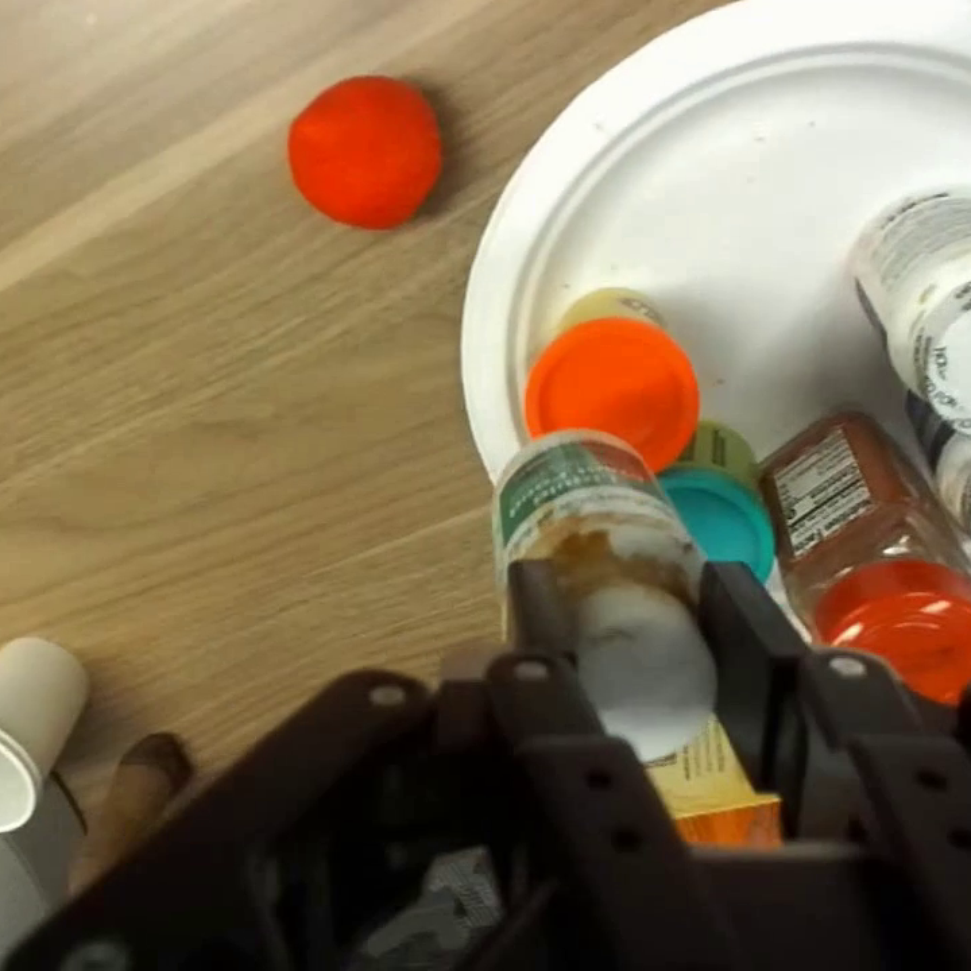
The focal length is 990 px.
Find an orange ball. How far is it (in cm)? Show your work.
Location: (362, 136)
Edge pixels: (289, 152), (440, 152)
Span in the image = 440 − 289 = 151 px
Real span ≈ 4.3 cm
Depth = focal length × real span / span in the image = 990 × 4.3 / 151 = 28.2 cm
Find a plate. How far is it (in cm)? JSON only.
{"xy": [805, 109], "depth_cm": 28.8}
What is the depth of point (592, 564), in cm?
16.9
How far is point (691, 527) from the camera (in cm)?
30.0
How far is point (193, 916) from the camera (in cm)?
8.5
